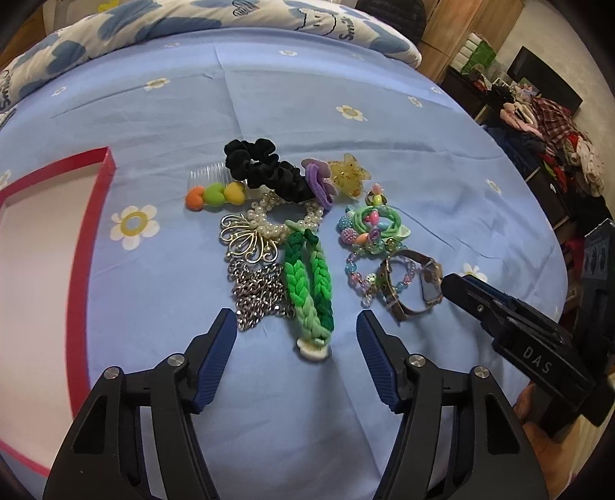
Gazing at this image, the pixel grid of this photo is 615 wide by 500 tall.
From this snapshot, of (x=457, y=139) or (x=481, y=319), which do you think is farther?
(x=457, y=139)

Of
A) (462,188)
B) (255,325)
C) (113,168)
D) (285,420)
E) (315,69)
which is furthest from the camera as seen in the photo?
(315,69)

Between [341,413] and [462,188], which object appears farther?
[462,188]

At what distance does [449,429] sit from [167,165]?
350 millimetres

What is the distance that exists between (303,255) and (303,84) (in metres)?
0.338

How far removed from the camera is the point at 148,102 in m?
0.241

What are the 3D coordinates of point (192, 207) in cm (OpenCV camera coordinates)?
(-8.5, -3.7, 17.8)

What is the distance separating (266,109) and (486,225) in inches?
13.95

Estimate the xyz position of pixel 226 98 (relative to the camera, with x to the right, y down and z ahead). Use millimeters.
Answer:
(-97, -216, 269)

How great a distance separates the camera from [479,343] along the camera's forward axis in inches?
6.52

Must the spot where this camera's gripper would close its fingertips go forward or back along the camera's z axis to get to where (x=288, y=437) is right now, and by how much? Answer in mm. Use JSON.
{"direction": "back", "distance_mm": 20}

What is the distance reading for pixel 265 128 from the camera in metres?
0.250

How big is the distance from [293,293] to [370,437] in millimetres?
111

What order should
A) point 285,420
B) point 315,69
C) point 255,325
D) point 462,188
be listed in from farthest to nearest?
point 315,69, point 462,188, point 255,325, point 285,420

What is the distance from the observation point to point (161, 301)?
13.8cm

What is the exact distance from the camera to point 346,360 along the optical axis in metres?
0.145

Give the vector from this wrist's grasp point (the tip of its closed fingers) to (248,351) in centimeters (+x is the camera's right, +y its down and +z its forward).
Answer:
(-3.0, 2.6, 0.6)

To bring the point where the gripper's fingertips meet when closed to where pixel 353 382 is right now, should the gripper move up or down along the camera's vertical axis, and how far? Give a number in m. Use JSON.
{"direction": "down", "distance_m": 0.050}

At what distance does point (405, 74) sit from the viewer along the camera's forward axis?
23.95 inches

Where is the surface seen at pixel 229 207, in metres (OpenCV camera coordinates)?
(-0.055, -0.038, 0.187)

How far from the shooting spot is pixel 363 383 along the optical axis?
0.450 ft

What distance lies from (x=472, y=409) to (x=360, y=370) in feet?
0.325

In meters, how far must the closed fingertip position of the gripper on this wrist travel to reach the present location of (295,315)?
0.025

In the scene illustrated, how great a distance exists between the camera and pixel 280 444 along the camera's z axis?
10.7cm

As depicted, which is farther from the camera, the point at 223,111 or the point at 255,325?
the point at 223,111

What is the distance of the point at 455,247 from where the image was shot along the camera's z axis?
8.76 inches

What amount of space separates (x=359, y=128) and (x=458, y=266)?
0.230 metres
